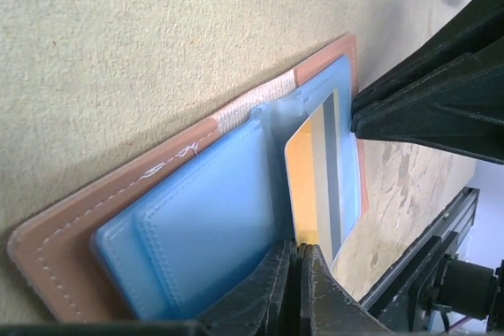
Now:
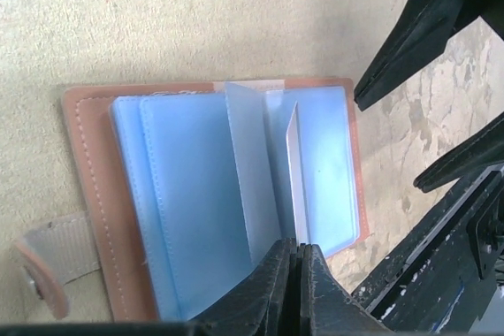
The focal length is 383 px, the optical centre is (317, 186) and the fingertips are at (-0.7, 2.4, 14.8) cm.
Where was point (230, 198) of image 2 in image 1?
[229, 229]
